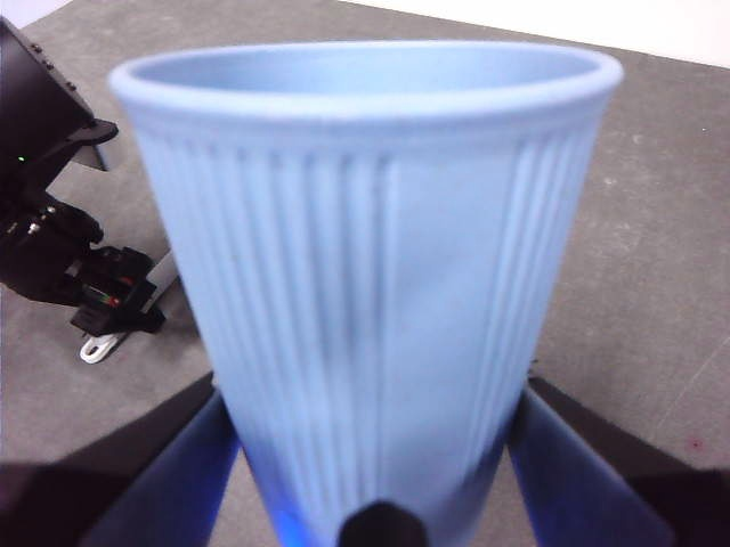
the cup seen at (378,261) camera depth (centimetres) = 6.4
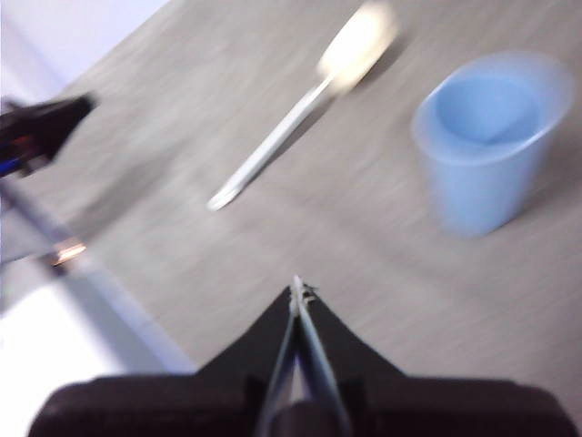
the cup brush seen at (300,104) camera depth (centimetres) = 47.5
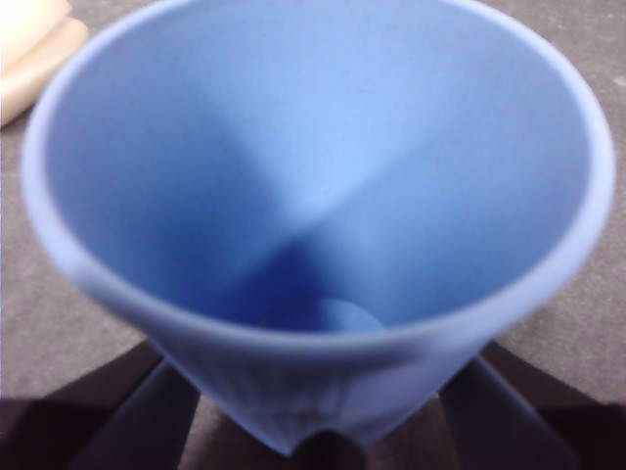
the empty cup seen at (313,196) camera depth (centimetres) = 11.9
